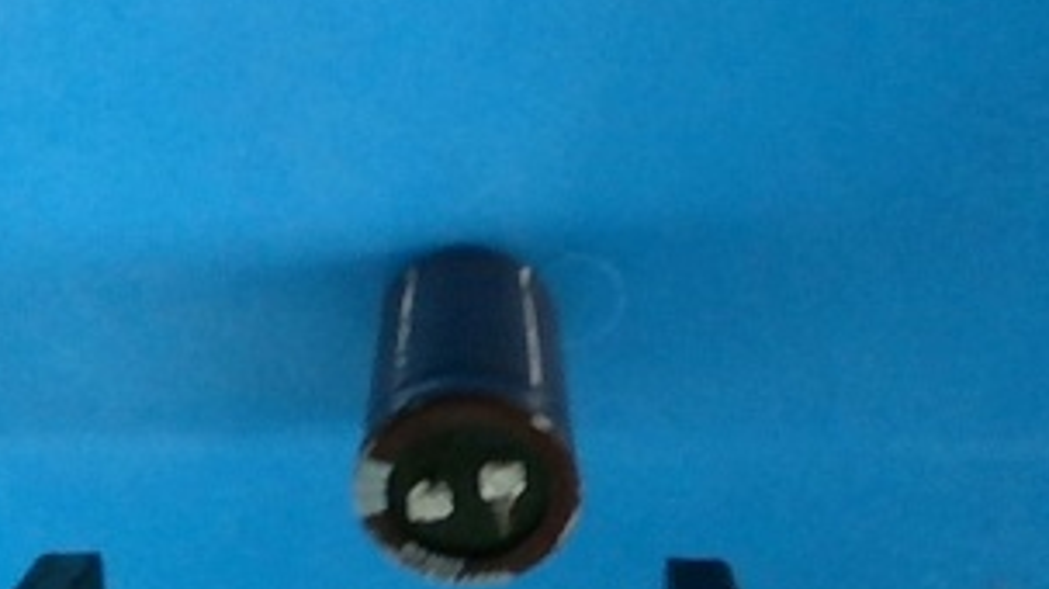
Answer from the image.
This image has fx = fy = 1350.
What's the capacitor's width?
2.7 centimeters
